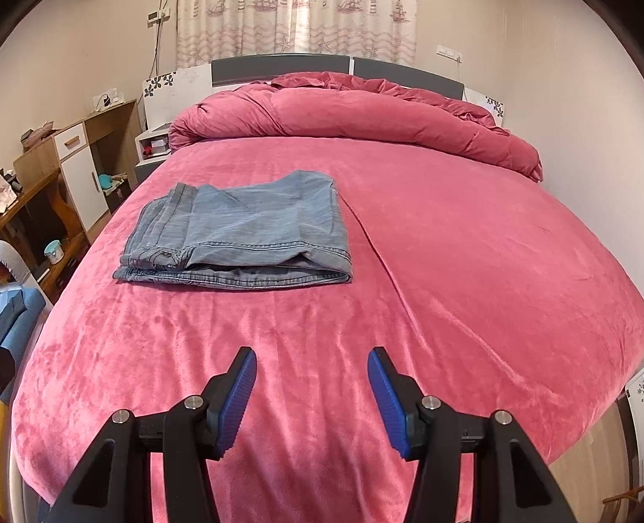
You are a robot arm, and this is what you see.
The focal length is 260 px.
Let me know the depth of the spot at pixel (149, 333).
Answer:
25.1 cm from the camera.
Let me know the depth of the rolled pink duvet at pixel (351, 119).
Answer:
79.8 cm from the camera.
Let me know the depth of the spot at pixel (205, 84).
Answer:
134.1 cm from the camera.
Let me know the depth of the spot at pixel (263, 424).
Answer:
19.1 cm from the camera.
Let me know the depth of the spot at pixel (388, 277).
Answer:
33.3 cm from the camera.
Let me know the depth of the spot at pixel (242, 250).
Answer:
29.5 cm from the camera.
